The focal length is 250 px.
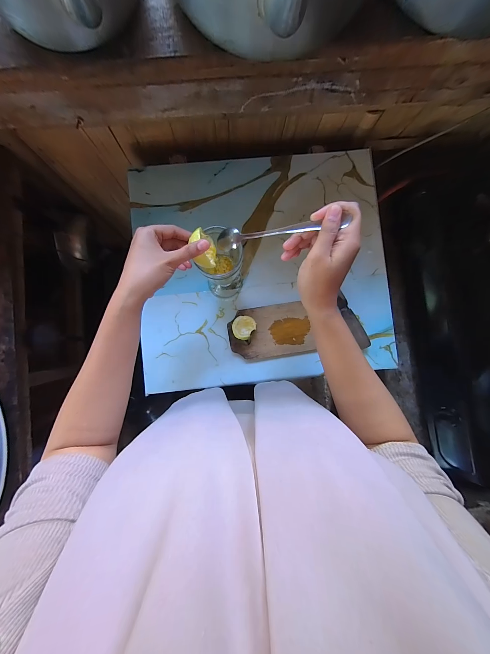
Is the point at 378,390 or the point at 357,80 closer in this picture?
the point at 378,390

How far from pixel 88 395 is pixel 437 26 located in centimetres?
63.0

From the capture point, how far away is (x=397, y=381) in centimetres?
66.1

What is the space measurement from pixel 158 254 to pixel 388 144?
2.441ft

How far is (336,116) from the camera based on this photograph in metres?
0.581

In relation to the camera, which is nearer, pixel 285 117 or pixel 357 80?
pixel 357 80

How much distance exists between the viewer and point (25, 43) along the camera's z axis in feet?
0.991

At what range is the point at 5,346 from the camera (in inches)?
20.40

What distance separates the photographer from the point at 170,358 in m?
0.557

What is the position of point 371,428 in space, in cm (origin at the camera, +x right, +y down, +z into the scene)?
(15.8, 12.6, 31.2)

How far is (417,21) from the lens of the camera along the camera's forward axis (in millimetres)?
319

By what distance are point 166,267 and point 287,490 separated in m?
0.266

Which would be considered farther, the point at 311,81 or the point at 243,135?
the point at 243,135

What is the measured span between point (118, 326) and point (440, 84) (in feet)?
2.400

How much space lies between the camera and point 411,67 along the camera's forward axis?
0.448 m

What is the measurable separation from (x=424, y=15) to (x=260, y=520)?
0.577m

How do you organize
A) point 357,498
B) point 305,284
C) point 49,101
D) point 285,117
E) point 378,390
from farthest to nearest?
point 285,117 → point 49,101 → point 378,390 → point 305,284 → point 357,498

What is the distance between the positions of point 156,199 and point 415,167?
697 mm

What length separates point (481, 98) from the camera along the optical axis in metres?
0.546

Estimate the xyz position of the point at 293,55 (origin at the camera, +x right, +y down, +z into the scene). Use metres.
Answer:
(0.061, -0.336, 0.310)

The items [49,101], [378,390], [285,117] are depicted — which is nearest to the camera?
[378,390]

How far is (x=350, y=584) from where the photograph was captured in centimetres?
13.6

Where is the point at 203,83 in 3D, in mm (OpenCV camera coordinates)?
(-71, -420, 431)
